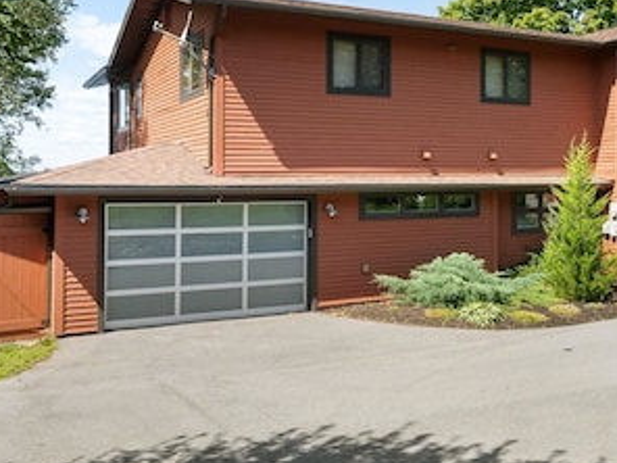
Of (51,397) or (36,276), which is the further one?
(36,276)

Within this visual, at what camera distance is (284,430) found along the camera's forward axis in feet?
23.2

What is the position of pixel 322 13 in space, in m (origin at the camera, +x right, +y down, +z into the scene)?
(0.26, -4.10, 12.45)

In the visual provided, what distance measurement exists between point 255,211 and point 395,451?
7.52m

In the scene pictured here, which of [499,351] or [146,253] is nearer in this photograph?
[499,351]

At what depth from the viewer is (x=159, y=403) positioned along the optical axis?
27.1ft

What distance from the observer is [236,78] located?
41.7 feet

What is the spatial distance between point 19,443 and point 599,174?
44.9 feet

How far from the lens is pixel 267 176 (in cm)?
1295

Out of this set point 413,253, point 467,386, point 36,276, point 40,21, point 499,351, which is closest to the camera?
point 467,386

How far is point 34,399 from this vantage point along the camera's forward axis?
8681 millimetres

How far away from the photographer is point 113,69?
2044 cm

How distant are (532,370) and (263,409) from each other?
354cm

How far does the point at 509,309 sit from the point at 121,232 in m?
7.04

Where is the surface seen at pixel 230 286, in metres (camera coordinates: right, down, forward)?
(-1.40, 1.00, 13.18)

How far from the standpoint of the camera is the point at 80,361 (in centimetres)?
1042

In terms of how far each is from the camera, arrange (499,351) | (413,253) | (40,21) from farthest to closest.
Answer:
(40,21) > (413,253) > (499,351)

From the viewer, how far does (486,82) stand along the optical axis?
1482cm

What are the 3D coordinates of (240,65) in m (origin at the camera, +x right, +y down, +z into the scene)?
(-1.24, -3.12, 12.71)

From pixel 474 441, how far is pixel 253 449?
2.05 m

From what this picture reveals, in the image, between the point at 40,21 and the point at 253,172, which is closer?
the point at 253,172

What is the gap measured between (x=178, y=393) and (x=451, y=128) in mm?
8560

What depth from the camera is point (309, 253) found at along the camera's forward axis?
44.4 ft
